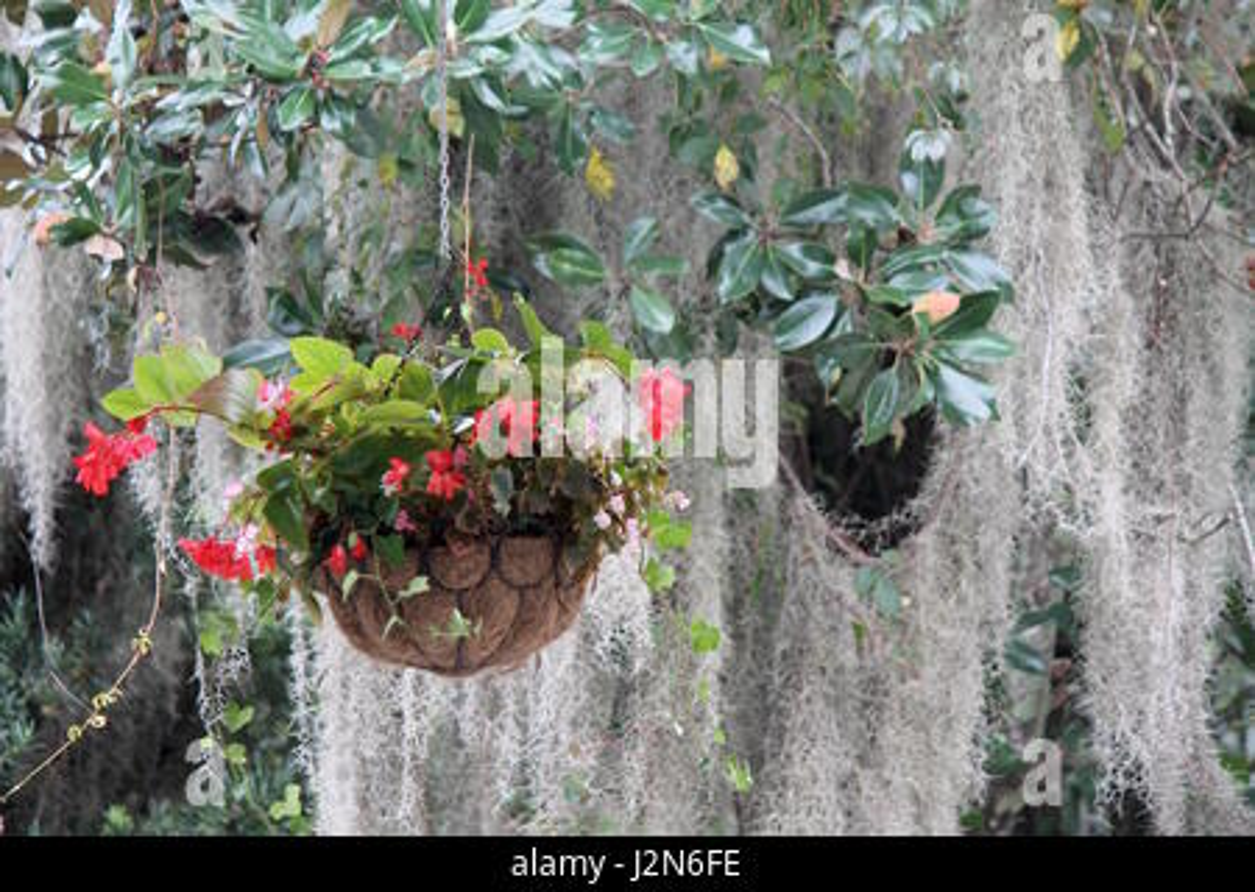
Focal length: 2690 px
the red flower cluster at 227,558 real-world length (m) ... 0.11
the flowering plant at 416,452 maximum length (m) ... 0.71
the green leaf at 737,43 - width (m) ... 0.05
